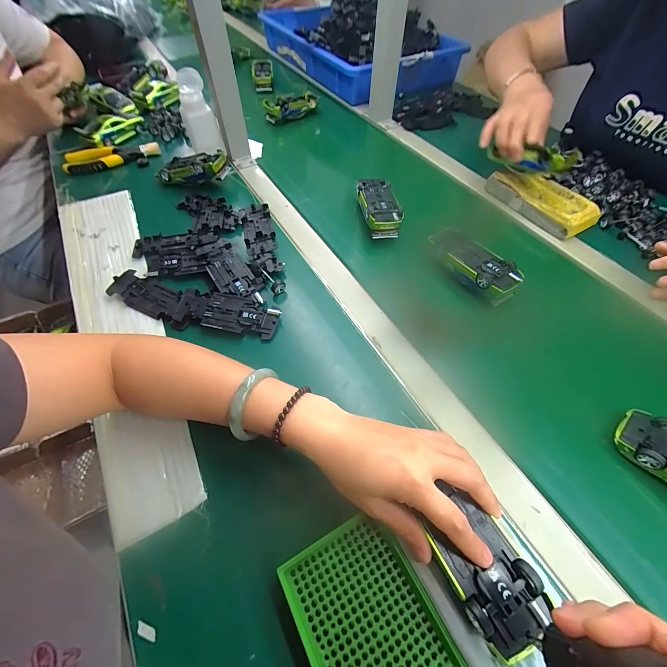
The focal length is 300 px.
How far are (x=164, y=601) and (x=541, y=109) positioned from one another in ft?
2.410

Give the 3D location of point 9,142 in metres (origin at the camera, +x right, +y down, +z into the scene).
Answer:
(-0.602, -0.354, 0.565)

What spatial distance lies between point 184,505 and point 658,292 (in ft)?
2.027

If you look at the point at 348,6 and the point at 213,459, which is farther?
the point at 348,6

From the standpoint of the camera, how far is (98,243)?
46.6 centimetres

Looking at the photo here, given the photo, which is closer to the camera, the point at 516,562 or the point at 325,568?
the point at 516,562

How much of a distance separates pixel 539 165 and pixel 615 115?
247 millimetres

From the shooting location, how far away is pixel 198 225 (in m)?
0.463

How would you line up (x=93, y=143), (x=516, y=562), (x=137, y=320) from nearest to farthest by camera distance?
(x=516, y=562) < (x=137, y=320) < (x=93, y=143)

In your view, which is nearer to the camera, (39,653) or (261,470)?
(39,653)

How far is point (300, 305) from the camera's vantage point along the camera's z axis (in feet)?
1.338

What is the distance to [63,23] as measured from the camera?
0.903m

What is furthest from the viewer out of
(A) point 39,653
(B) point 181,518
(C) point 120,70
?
(C) point 120,70

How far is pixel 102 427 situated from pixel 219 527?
0.151m

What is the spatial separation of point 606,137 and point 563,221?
249 millimetres

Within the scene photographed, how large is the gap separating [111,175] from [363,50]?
0.616 m

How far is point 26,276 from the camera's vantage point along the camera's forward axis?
695mm

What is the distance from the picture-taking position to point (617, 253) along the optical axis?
471 millimetres

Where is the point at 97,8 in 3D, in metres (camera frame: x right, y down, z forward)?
(-0.759, -1.044, 0.977)

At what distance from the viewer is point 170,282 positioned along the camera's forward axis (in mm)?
419

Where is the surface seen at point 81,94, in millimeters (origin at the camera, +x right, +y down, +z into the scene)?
(-534, -505, 643)

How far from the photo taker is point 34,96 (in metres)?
0.555

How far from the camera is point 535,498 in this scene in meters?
0.279
